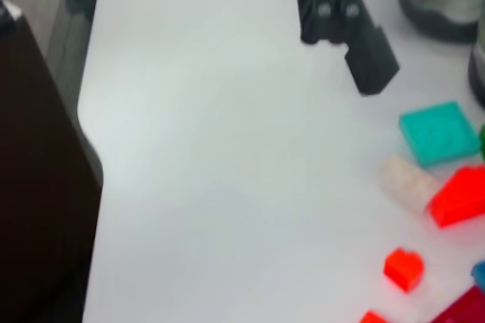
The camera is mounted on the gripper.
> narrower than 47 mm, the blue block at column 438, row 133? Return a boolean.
True
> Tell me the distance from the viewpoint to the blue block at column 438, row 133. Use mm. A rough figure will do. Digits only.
362
